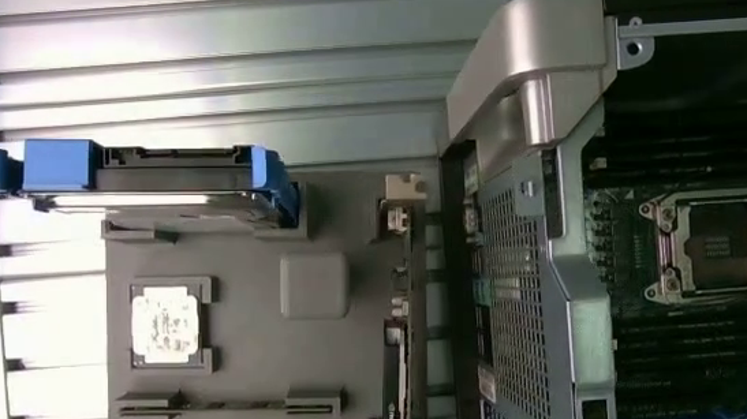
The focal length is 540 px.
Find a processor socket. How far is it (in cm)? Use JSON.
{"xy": [720, 235], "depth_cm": 35.5}
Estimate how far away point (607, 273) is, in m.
0.356
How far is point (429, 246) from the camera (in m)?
0.374
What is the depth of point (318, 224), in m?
0.366
